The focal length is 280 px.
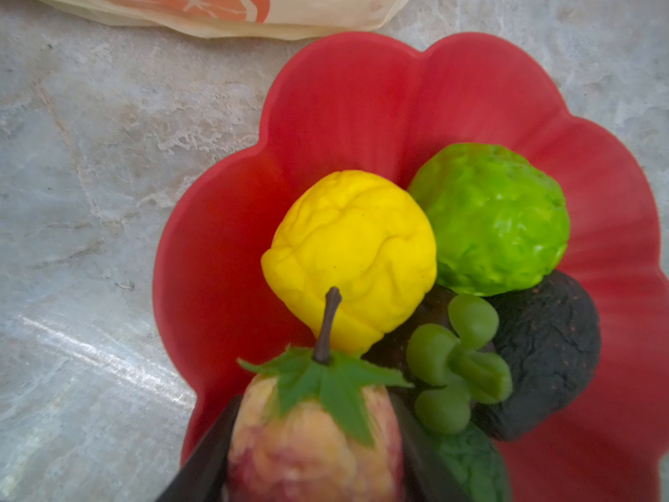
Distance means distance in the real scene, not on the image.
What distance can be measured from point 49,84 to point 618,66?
1.320ft

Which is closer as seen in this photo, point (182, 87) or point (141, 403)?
point (141, 403)

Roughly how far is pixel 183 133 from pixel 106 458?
0.154 metres

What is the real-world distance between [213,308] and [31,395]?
0.328 feet

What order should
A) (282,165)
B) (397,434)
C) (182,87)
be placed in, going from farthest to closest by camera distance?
(182,87)
(282,165)
(397,434)

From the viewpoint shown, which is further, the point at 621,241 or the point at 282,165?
the point at 621,241

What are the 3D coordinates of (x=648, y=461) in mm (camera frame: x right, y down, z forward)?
(149, 93, 143)

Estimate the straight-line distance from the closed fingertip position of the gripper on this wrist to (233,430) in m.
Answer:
0.033

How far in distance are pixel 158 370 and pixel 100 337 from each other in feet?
0.100

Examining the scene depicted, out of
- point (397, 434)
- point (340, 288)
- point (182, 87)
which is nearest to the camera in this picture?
point (397, 434)

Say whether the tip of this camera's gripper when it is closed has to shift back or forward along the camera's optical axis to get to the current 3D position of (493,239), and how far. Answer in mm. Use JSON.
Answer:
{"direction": "forward", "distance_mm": 23}

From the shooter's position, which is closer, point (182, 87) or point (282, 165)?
point (282, 165)

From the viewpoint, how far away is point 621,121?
0.794ft

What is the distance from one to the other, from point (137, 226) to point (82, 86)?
75 mm

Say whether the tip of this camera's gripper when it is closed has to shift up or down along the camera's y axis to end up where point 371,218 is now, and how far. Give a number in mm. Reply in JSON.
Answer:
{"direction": "up", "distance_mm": 62}

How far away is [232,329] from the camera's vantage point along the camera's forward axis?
112 millimetres

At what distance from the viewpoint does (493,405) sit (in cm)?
13.4

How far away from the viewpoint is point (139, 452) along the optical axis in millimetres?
128

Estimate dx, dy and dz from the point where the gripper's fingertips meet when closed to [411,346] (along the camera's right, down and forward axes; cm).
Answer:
(3.4, -1.6, 1.6)

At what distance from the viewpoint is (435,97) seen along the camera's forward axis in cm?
15.2

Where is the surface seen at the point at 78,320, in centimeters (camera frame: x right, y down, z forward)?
(-12.3, 3.1, 12.8)

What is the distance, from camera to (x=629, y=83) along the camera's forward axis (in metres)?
0.249

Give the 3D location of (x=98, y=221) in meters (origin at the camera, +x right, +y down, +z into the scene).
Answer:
(-0.119, -0.014, 0.134)

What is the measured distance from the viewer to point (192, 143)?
0.151m

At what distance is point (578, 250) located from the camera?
0.579ft

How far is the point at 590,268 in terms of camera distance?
17.4 centimetres

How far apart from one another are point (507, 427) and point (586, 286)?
0.320 ft
